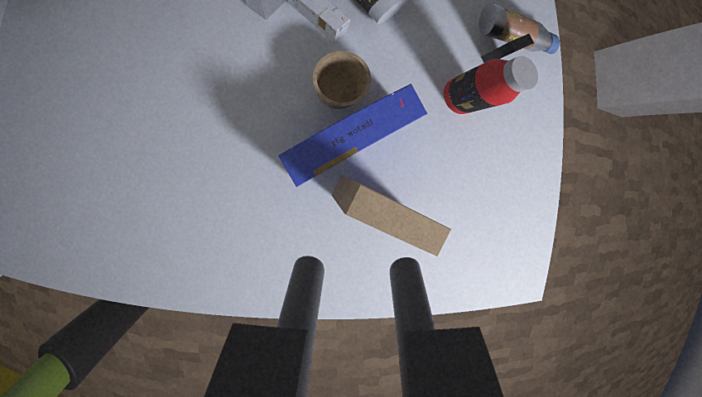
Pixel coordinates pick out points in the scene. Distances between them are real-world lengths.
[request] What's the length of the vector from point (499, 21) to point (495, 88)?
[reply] 13 cm
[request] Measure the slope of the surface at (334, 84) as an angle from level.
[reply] 0 deg
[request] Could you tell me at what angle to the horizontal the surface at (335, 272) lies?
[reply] 0 deg
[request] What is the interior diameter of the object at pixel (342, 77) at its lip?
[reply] 5 cm
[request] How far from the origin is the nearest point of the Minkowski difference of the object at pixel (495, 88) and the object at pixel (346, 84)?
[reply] 10 cm
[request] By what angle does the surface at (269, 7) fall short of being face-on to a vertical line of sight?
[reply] 90 deg
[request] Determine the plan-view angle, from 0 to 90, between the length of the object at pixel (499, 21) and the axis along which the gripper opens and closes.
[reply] 5 deg
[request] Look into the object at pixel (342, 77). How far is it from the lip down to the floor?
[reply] 4 cm
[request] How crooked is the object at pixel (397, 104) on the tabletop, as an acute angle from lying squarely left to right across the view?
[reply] 29 deg
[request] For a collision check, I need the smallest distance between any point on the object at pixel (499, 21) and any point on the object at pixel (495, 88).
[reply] 6 cm
